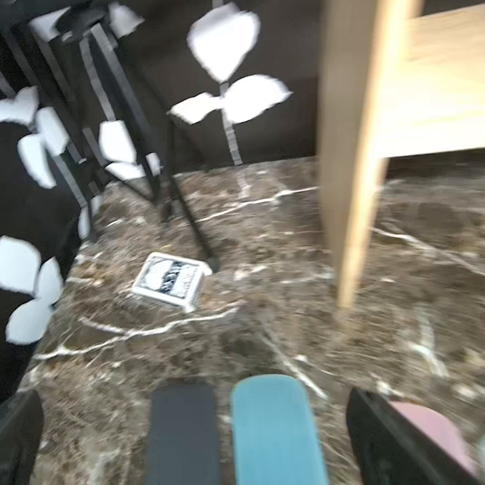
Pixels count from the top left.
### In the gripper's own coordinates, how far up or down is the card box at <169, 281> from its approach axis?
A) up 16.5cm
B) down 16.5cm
B

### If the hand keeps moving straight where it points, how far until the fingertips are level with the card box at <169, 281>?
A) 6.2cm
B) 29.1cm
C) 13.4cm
B

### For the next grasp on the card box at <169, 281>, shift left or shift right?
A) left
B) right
A

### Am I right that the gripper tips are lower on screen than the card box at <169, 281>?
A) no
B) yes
B

